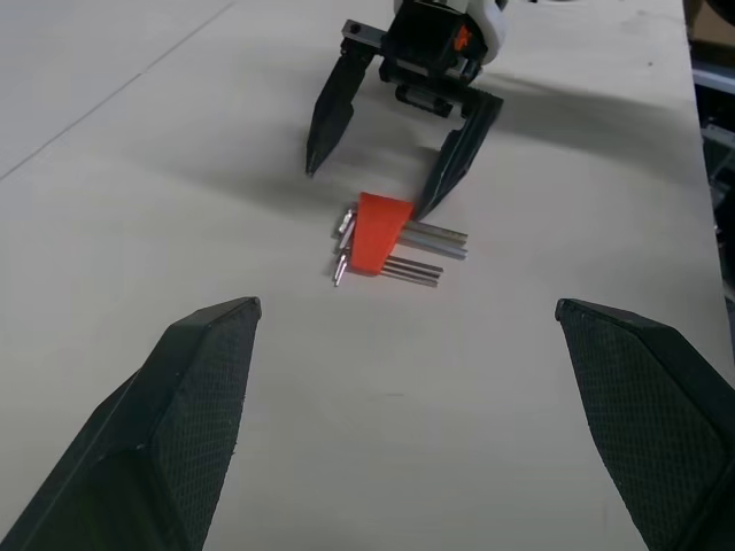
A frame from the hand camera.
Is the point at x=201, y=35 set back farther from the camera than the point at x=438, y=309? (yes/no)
yes

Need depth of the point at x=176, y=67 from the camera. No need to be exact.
From the lens, the point at x=176, y=67 is about 13 inches away.

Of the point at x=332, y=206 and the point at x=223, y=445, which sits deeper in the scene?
Looking at the point at x=332, y=206 and the point at x=223, y=445, the one further back is the point at x=332, y=206.

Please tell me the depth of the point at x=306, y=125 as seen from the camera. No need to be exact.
The depth of the point at x=306, y=125 is 11 inches.

